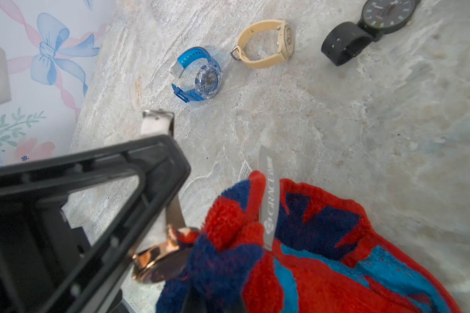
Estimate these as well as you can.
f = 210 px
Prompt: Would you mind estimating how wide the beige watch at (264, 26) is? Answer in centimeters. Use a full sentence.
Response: In reality, the beige watch at (264, 26) is 8.1 centimeters wide.

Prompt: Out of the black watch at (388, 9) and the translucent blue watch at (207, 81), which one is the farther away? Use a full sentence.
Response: Out of the black watch at (388, 9) and the translucent blue watch at (207, 81), the one further from the camera is the translucent blue watch.

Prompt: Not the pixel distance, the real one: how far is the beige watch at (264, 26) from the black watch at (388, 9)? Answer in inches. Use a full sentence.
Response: The distance from the beige watch at (264, 26) to the black watch at (388, 9) is 4.8 inches.

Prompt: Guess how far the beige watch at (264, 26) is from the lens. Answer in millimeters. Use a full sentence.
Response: In this image, the depth of the beige watch at (264, 26) is roughly 256 millimeters.

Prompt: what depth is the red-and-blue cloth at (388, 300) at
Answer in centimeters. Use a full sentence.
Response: From where the picture was taken, the red-and-blue cloth at (388, 300) is about 12.3 centimeters away.

